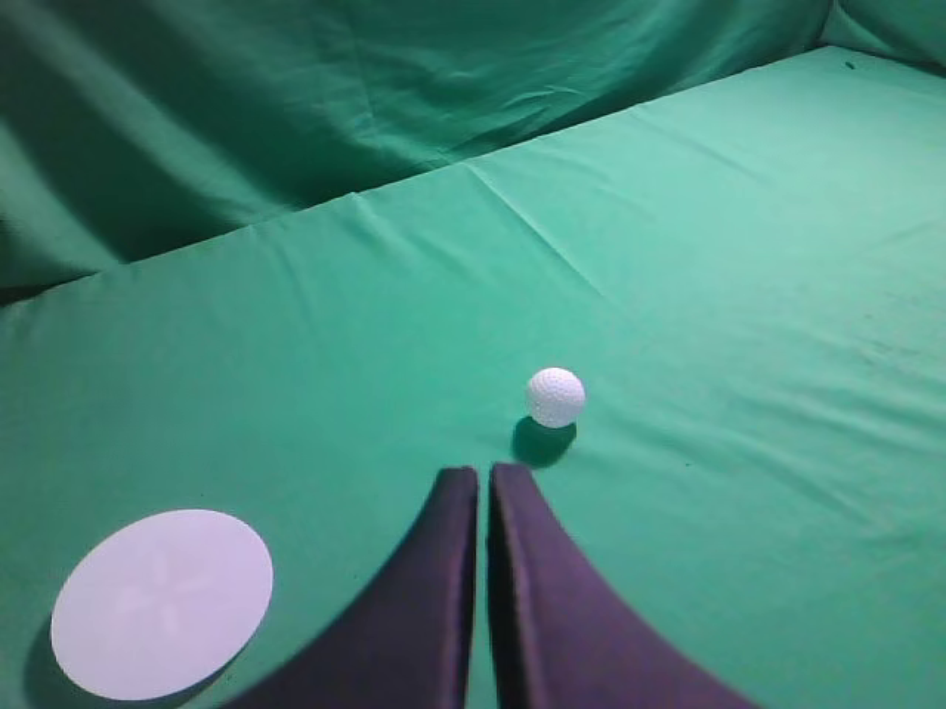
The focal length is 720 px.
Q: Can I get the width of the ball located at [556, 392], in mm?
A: Just about 36 mm.
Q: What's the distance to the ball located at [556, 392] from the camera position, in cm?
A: It's 46.3 cm away.
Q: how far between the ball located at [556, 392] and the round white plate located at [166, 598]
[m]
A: 0.257 m or so.
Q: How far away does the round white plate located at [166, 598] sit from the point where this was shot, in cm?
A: 41.3 cm from the camera.
